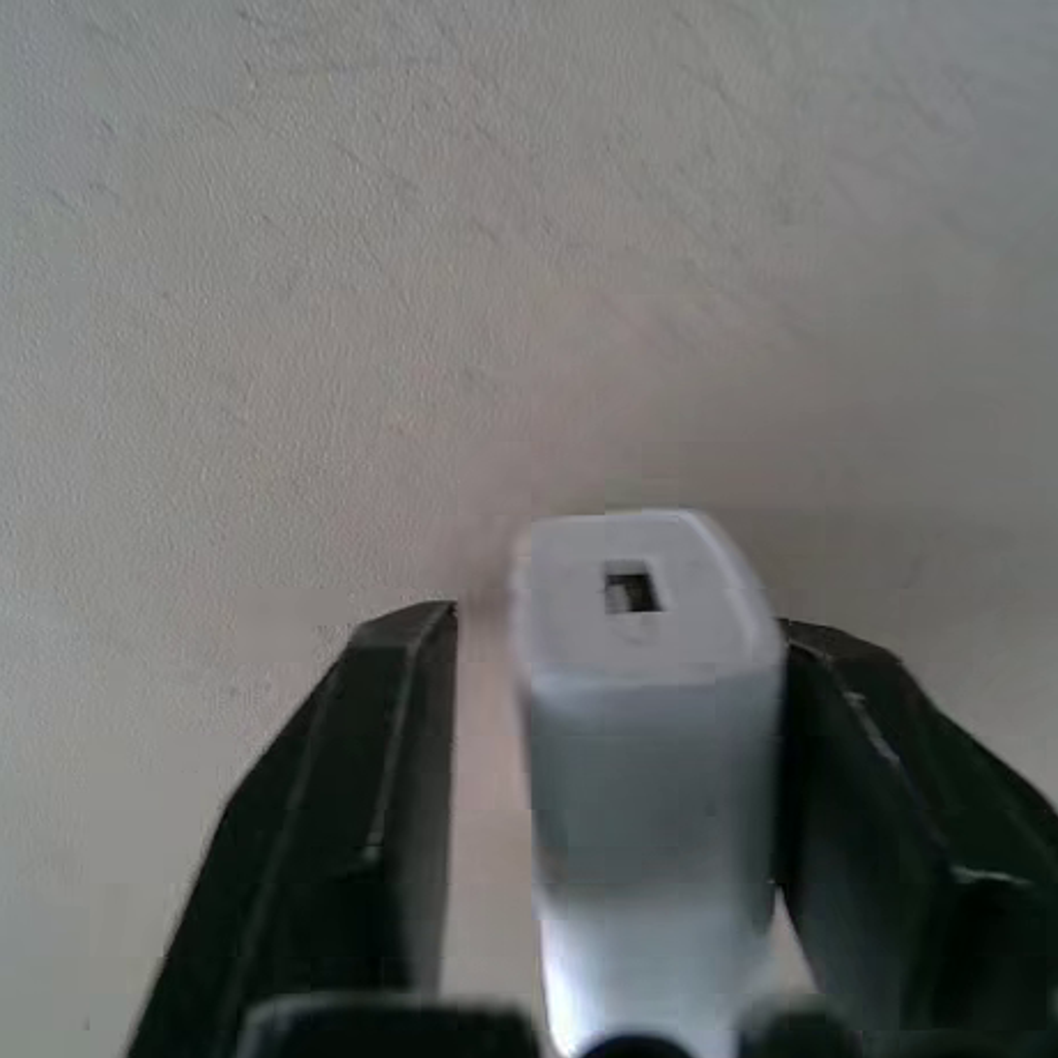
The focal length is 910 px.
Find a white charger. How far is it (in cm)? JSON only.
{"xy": [642, 737], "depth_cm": 7.6}
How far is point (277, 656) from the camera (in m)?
0.12
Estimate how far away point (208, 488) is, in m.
0.11
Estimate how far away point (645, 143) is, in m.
0.09
